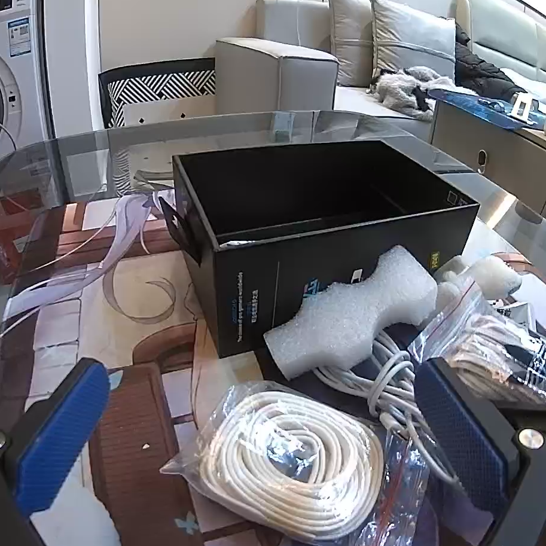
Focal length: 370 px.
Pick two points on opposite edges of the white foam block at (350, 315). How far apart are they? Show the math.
Actual size: about 4.0 cm
Edges: (332, 284), (371, 349)
Apparent size = sqrt((371 - 332)^2 + (349 - 284)^2) = 76 px
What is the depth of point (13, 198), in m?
0.352
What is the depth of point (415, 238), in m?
0.203
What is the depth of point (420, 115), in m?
1.105
